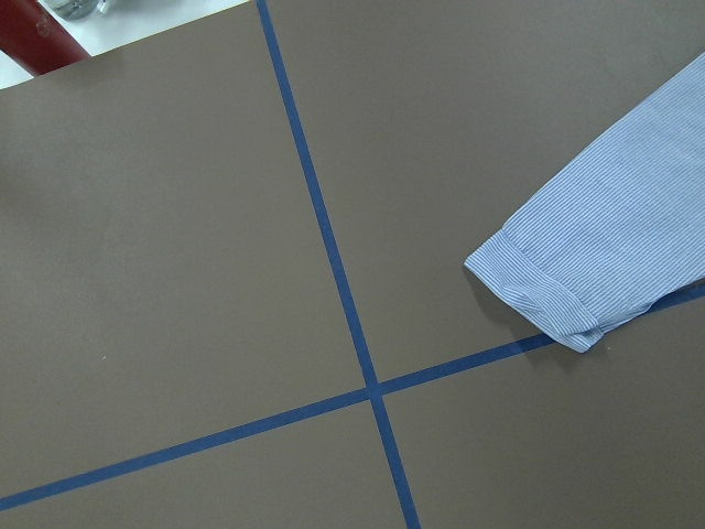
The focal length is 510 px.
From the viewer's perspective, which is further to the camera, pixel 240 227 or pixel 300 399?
pixel 240 227

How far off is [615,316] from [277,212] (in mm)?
292

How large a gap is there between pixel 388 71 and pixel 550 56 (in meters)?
0.15

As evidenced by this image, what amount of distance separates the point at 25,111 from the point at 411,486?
1.684ft

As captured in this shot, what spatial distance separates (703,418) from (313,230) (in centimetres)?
33.7

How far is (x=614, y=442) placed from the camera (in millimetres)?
384

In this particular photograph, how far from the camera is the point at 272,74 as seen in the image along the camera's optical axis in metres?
0.49

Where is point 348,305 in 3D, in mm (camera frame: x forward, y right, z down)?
(432, -4, 32)

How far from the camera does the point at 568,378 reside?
0.40 metres

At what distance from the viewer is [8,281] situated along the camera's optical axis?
0.48m

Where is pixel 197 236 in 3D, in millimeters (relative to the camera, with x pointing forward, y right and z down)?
(463, -140, -28)

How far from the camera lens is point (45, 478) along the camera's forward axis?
1.407ft

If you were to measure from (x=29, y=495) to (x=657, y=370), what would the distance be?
0.52 m

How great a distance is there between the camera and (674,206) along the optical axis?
0.42m

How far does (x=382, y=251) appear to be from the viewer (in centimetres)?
43.9

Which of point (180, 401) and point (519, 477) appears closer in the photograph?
point (519, 477)

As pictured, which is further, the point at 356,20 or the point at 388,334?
the point at 356,20

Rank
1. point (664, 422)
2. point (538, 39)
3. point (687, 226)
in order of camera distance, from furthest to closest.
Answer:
1. point (538, 39)
2. point (687, 226)
3. point (664, 422)

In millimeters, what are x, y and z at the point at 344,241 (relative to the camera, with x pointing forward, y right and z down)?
(445, -8, -22)

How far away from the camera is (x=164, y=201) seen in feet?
1.56

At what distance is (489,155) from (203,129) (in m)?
0.27

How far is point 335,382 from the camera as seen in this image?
0.42m

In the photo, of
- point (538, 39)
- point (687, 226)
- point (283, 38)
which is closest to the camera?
point (687, 226)
